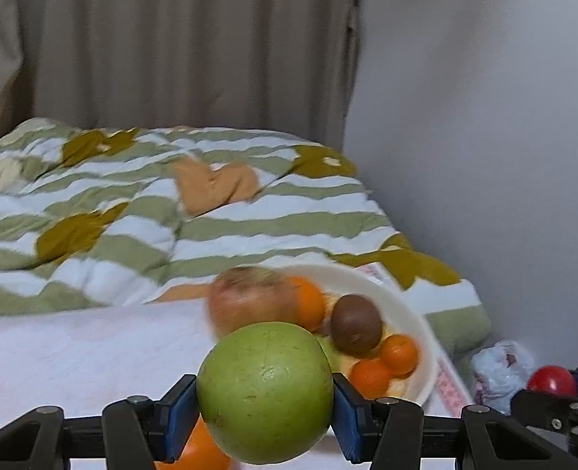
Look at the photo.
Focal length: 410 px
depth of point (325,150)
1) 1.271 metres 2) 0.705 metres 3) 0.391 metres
1) 1.271 metres
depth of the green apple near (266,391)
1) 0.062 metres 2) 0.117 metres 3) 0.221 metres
2) 0.117 metres
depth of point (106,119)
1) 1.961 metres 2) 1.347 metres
2) 1.347 metres
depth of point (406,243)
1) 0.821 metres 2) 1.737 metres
1) 0.821 metres
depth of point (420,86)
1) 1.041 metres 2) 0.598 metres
1) 1.041 metres
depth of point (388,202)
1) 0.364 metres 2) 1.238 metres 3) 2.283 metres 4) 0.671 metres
2) 1.238 metres
